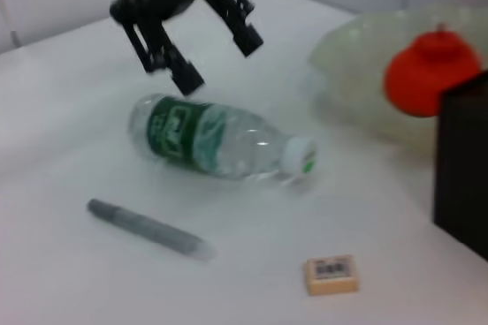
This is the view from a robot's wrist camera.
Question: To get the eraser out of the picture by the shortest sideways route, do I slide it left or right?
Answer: Right

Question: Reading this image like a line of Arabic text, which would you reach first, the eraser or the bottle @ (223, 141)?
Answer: The eraser

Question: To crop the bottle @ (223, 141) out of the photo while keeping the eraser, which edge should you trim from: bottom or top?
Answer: Top

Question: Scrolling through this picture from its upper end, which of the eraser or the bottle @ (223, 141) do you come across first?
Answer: The bottle

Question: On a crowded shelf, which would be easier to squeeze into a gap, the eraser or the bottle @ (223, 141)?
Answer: The eraser

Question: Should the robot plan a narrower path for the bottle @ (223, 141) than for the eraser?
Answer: No

